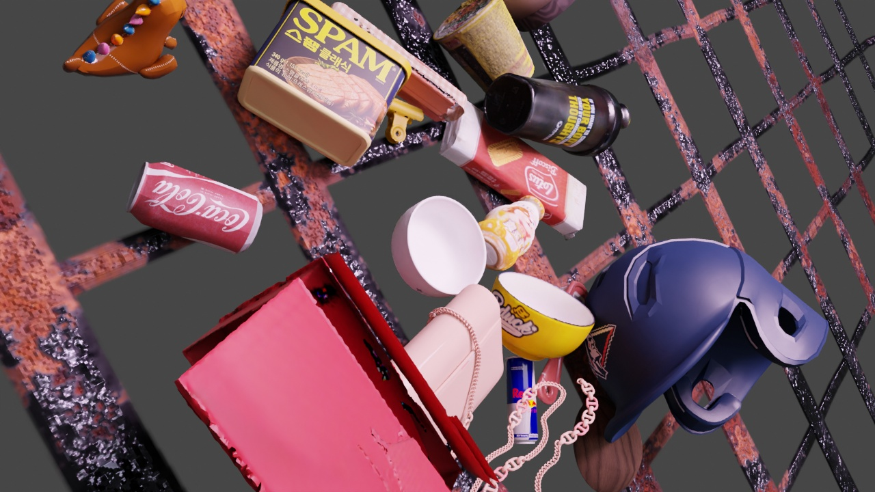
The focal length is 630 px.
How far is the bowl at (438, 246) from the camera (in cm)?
66.3
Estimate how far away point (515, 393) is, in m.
0.683
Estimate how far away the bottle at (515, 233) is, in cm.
73.4
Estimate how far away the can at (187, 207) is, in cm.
51.9
